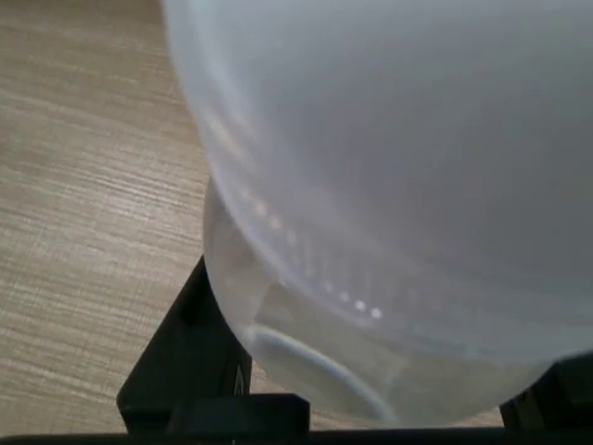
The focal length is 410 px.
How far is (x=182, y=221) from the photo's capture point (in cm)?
23.2

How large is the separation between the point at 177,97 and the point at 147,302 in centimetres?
12.8

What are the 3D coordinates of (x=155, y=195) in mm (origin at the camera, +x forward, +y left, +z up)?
(238, 81, 15)

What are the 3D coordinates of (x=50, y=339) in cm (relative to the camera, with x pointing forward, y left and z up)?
(21.5, 12.5, -6.0)

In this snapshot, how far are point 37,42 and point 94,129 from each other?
8.5 centimetres

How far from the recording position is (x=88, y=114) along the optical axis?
259 millimetres

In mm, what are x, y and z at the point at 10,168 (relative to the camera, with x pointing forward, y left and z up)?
(249, 168, 32)

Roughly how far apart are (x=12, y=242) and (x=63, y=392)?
0.088m

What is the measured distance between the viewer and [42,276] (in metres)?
0.226

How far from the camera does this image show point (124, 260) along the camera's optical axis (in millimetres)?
226

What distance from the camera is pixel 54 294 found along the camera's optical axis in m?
0.223

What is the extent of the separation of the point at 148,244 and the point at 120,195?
0.035m

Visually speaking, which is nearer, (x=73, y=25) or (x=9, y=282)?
(x=9, y=282)

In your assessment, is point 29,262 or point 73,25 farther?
point 73,25

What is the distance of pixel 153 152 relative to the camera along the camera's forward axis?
248 millimetres

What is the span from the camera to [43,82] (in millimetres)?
270

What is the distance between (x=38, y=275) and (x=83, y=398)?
0.071 metres

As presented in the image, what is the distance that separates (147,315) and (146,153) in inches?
3.76

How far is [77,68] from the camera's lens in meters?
0.272

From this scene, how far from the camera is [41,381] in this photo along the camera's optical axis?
8.21 inches
